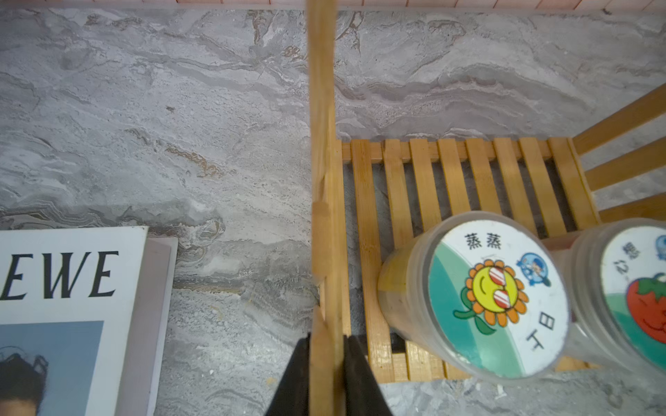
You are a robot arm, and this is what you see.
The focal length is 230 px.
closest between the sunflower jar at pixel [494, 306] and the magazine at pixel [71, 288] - the sunflower jar
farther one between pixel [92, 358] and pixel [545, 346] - pixel [92, 358]
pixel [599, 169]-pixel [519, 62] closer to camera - pixel [599, 169]
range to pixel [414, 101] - 285 mm
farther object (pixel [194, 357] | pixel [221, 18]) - pixel [221, 18]
